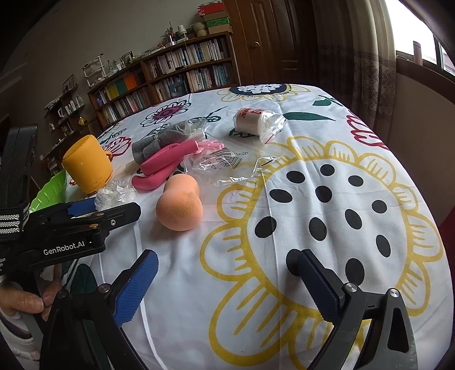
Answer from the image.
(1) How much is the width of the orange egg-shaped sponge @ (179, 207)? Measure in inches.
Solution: 1.4 in
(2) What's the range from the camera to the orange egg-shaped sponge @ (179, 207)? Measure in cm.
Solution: 13.0 cm
